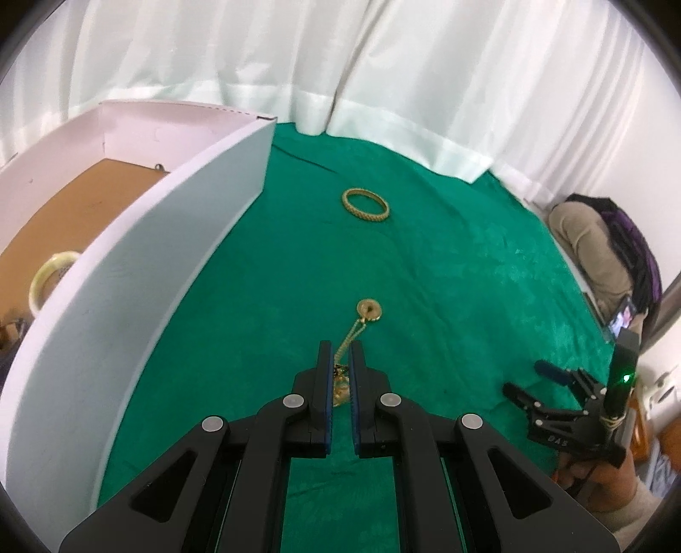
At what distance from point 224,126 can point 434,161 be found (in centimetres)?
47.3

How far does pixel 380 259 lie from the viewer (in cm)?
28.3

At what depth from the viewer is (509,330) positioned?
271 mm

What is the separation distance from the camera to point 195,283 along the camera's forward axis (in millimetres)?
196

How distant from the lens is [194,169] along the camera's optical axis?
0.137m

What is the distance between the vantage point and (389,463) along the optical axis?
147mm

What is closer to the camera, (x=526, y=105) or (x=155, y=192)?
(x=155, y=192)

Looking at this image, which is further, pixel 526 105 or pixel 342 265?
pixel 526 105

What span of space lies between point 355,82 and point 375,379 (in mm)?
535

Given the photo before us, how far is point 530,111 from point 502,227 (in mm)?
450

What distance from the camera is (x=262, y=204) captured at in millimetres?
287

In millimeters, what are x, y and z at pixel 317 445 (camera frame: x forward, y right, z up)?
(62, -6, -45)

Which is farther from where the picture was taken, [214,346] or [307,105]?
[307,105]

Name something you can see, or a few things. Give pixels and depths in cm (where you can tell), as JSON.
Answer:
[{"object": "gold bangle", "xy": [365, 203]}, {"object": "seated person", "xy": [596, 255]}, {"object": "white box", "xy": [141, 272], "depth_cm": 11.7}, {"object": "gold chain necklace", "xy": [369, 312]}, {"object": "pale green bangle", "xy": [46, 273]}]

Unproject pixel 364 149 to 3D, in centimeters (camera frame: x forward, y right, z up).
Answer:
(48.7, 5.4, 26.9)

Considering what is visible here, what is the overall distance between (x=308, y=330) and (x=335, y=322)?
2.5cm

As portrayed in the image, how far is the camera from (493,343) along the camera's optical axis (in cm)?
25.0

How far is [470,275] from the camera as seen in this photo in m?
0.316
